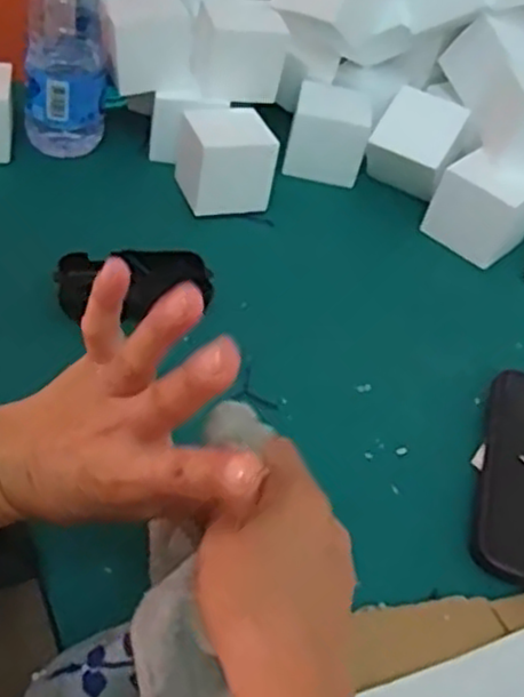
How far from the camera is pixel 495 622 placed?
0.462m

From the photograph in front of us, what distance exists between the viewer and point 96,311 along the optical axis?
1.036 feet

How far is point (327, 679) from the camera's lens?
29.9 cm

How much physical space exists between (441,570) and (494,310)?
256mm

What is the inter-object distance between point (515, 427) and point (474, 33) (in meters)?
0.370

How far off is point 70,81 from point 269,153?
7.14 inches

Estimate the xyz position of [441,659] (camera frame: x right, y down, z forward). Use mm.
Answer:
(90, 160, 437)

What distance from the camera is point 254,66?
689 mm

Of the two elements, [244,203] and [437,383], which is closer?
[437,383]

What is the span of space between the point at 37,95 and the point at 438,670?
53.3 cm

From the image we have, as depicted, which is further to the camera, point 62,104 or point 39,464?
point 62,104

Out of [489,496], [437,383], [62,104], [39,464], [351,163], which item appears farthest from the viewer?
[351,163]

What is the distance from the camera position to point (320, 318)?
24.49 inches

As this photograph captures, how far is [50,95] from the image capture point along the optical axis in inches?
25.63

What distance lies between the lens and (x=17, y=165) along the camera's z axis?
0.697 metres

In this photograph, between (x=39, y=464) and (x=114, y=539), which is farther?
(x=114, y=539)

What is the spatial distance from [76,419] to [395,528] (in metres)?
0.236

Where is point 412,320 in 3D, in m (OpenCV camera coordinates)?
(0.115, -0.023, 0.640)

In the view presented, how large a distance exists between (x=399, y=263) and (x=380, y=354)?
0.122m

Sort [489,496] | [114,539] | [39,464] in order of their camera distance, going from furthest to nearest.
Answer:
[489,496] → [114,539] → [39,464]

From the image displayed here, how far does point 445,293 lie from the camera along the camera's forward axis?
67.4cm

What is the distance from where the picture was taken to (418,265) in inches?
27.32

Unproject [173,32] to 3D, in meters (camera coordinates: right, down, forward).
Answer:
(-0.079, -0.281, 0.688)
